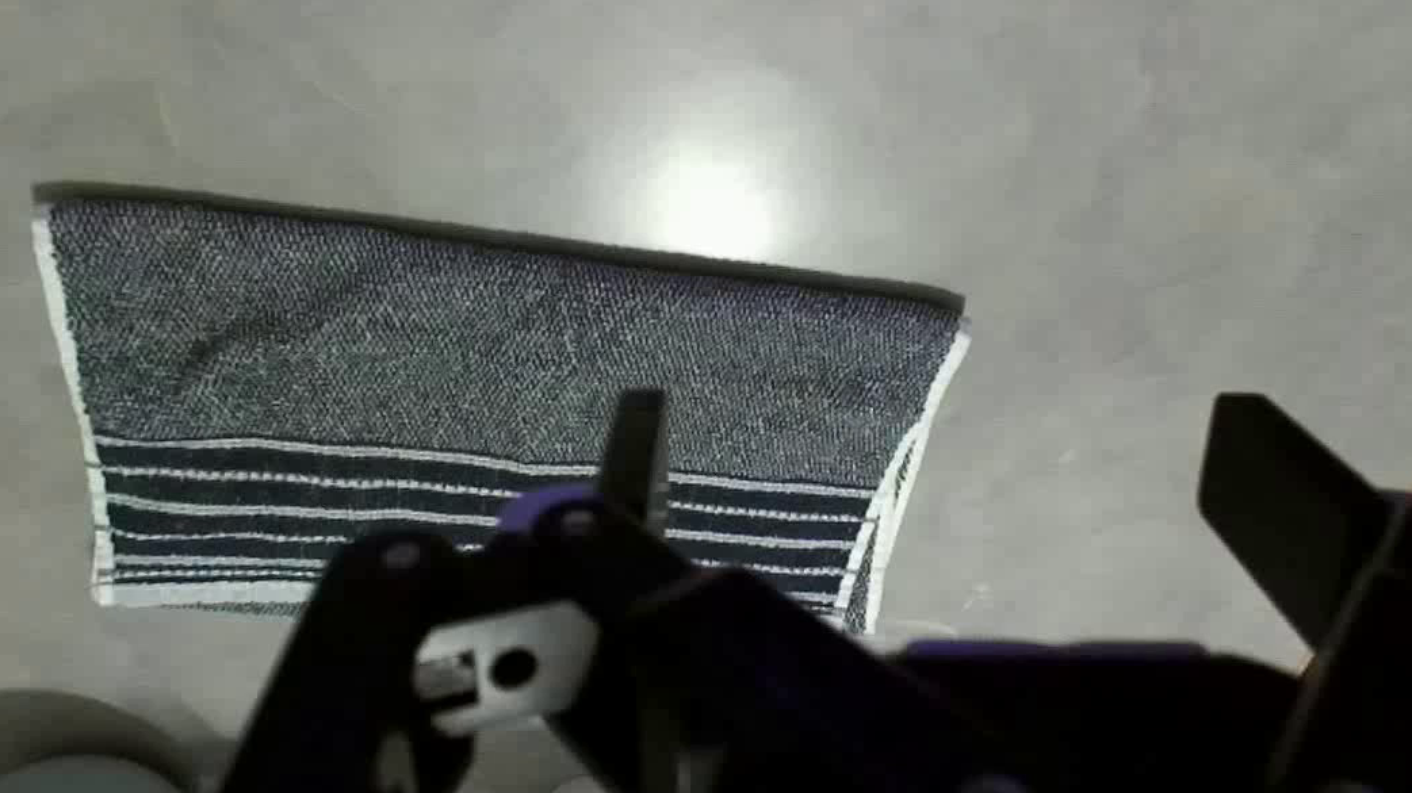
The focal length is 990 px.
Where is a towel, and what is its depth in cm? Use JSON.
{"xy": [485, 336], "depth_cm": 46.4}
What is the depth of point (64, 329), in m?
0.444
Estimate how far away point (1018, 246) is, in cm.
49.6
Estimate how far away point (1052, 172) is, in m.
0.477
